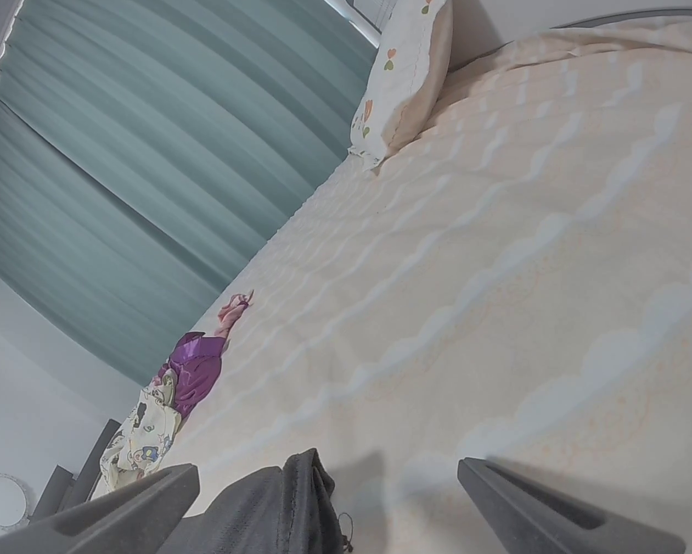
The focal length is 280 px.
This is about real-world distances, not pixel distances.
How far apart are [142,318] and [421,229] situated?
7.855ft

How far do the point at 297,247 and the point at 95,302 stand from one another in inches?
91.39

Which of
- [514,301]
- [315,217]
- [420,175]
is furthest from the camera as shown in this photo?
[315,217]

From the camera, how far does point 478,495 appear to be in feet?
0.219

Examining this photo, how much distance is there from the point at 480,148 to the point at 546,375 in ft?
0.832

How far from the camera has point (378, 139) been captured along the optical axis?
0.514 meters

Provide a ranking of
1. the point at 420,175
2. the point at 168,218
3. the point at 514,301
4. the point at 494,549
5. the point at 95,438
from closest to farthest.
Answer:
the point at 494,549
the point at 514,301
the point at 420,175
the point at 168,218
the point at 95,438

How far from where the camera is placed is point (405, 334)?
0.173 m

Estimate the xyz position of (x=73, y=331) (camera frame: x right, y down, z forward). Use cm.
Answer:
(-261.6, 41.6, 199.1)

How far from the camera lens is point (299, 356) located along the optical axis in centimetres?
25.7

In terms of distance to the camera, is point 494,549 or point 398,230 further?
point 398,230

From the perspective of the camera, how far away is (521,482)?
6.0 centimetres

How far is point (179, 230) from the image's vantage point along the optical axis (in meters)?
1.615

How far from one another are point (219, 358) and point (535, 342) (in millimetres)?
500

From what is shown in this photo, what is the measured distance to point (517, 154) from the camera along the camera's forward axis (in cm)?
21.5

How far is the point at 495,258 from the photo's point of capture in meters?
0.159

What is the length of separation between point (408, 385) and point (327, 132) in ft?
4.958

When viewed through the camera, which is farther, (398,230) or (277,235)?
(277,235)

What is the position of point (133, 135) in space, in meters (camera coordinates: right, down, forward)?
(-1.184, -0.863, 1.318)

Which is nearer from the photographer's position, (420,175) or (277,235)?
(420,175)

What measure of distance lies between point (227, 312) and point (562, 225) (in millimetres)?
633

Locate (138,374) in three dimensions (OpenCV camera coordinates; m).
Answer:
(-2.045, 0.893, 2.248)

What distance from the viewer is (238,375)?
13.83 inches
